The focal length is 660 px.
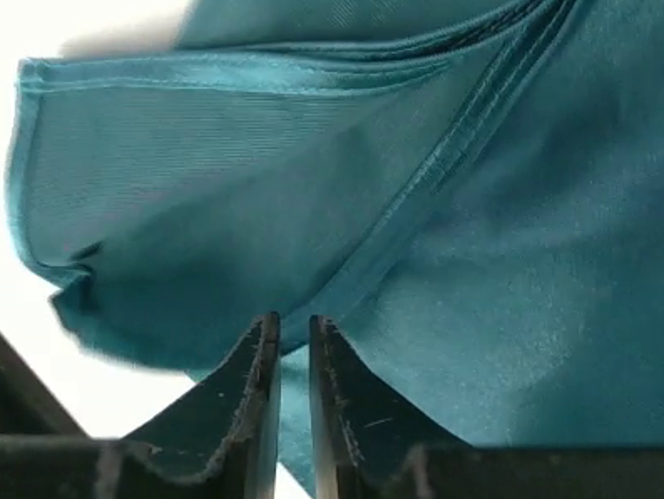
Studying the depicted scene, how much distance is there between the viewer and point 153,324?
0.198 meters

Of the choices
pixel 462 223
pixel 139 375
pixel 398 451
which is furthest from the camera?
pixel 139 375

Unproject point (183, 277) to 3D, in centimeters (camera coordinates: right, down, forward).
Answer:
(-4.4, 0.8, 19.1)

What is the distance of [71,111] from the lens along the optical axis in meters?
0.182

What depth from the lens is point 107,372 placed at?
0.217 m

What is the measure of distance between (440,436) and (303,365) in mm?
102

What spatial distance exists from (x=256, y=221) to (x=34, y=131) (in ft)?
0.237

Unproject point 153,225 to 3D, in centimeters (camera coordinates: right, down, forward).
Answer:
(-5.2, -0.7, 18.9)

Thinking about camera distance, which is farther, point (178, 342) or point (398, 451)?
point (178, 342)

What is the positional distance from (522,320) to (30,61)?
15.0 cm

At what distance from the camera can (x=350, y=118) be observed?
0.159m

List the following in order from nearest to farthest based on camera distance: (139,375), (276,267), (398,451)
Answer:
(398,451), (276,267), (139,375)

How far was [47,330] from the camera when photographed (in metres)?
0.224

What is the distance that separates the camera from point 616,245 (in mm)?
146

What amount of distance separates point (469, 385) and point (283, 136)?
8.0 cm

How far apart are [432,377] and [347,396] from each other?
0.081 meters

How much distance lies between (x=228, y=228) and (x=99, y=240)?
4.3 cm

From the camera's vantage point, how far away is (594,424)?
16.2 cm

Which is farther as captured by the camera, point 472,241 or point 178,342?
point 178,342

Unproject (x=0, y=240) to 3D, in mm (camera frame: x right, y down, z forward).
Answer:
(-115, -3, 220)

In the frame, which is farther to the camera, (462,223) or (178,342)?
(178,342)

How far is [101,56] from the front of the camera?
18.0 cm

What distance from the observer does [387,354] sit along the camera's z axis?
0.575ft
